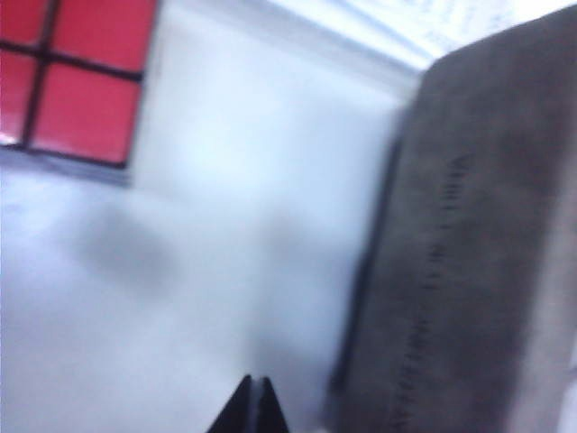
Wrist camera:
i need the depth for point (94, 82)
Roughly 84 millimeters from the viewpoint.
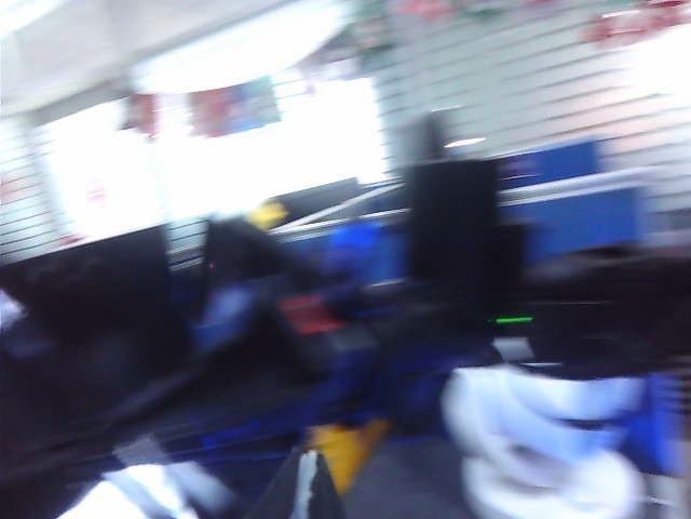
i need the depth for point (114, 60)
Roughly 2787 millimeters from the viewpoint.
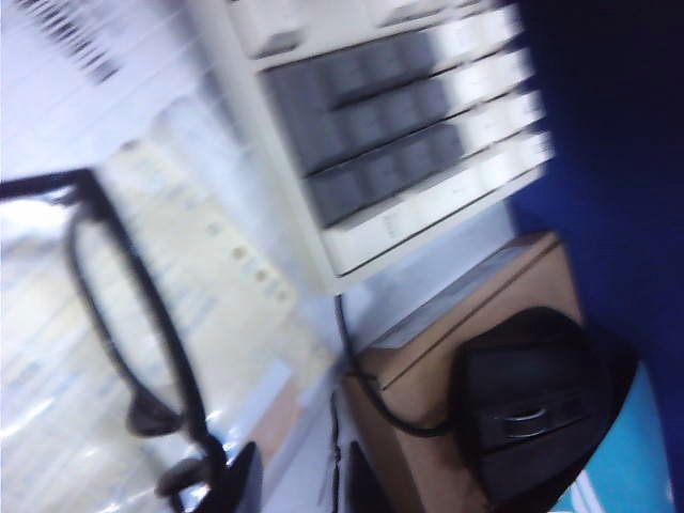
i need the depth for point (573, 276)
Roughly 303 millimeters from the viewpoint.
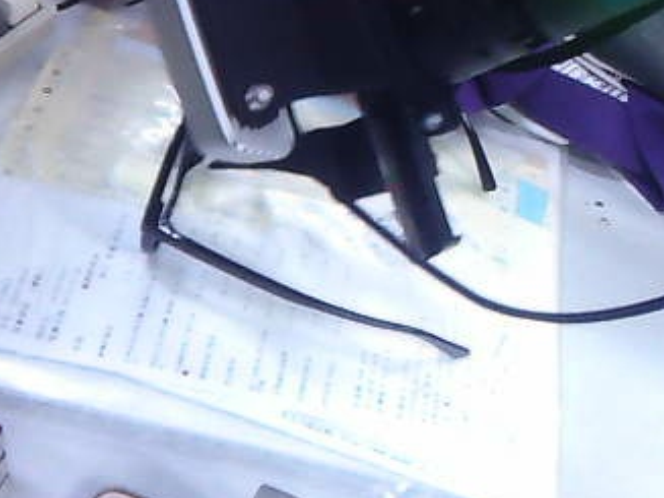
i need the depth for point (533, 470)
Roughly 394 millimeters from the viewpoint.
